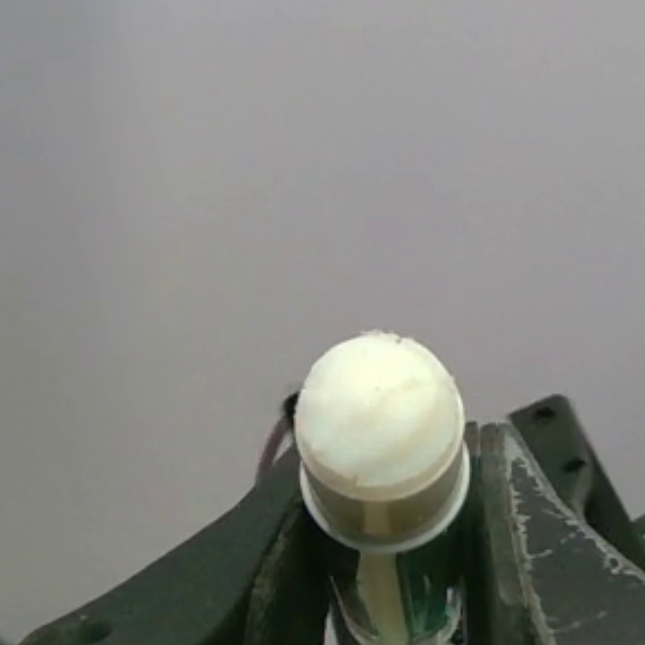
Quick one: is the small white cap near (376, 408) under 0.3 inches wide?
A. No
B. Yes
-> A
What's the camera's distance to the small white cap near (376, 408)?
A. 0.5 inches
B. 1.9 inches
C. 0.9 inches
D. 4.0 inches
-> D
